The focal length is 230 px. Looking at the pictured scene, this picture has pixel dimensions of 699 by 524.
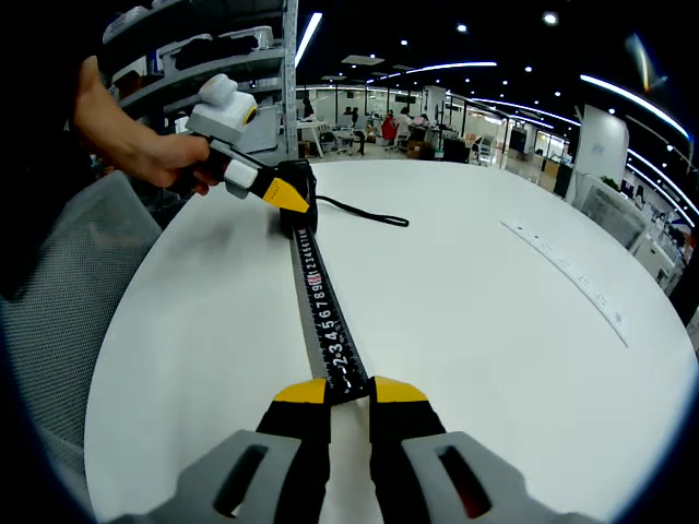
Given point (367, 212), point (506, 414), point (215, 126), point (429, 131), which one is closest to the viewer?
point (506, 414)

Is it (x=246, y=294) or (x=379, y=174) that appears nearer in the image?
(x=246, y=294)

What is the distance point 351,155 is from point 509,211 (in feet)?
13.71

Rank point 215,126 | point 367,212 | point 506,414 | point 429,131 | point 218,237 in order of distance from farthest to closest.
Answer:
point 429,131 → point 367,212 → point 218,237 → point 215,126 → point 506,414

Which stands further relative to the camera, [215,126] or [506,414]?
[215,126]

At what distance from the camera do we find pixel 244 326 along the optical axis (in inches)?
6.61

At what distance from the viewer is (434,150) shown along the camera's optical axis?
3.96 m

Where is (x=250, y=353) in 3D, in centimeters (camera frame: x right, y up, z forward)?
(-7.5, -6.1, 14.9)

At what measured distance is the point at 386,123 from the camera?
4.54 metres

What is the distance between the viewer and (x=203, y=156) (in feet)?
0.59

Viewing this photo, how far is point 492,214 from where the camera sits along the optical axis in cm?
35.7

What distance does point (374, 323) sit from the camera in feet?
0.57

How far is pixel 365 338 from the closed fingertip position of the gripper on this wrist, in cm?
4.1

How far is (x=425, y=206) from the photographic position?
0.36 metres

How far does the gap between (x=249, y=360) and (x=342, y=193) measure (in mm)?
325

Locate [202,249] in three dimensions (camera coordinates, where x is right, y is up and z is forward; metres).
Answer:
(-0.198, 0.027, 0.256)

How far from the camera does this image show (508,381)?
127mm

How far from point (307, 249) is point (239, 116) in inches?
6.70

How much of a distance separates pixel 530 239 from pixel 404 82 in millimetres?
6677

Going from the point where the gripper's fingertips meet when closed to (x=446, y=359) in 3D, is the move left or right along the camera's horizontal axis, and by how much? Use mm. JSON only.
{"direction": "right", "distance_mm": 63}

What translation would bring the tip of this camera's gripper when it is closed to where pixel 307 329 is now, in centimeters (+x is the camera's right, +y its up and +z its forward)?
(-3.9, 1.7, 4.2)

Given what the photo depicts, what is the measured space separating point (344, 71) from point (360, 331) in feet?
22.10

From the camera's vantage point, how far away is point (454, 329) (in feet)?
0.56

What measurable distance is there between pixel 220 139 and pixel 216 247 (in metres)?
0.14

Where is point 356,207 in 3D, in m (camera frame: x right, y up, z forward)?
(0.005, 0.094, 0.345)

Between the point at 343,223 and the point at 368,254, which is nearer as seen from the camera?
the point at 368,254

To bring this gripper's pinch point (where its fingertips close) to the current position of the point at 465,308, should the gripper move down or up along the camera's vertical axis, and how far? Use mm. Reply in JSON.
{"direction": "up", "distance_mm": 27}
